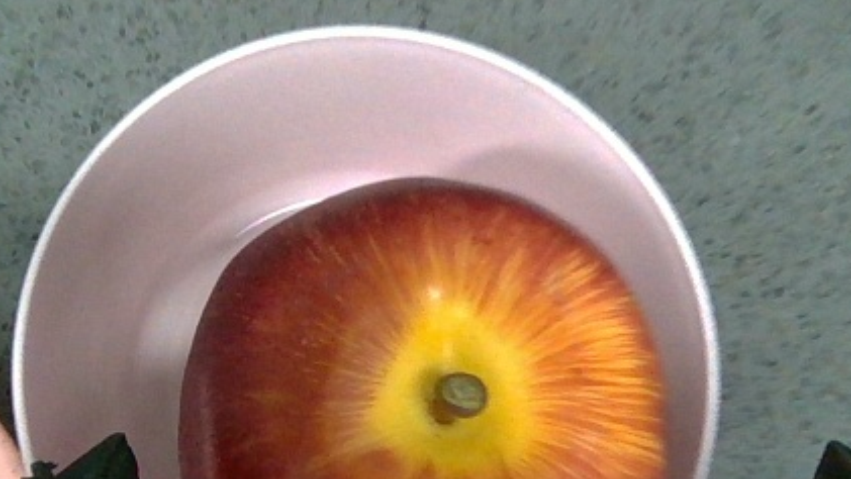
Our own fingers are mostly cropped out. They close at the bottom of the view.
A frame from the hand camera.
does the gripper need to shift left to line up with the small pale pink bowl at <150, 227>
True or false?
true
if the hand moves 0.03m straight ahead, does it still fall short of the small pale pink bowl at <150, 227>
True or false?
true
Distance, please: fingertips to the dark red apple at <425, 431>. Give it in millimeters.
8mm
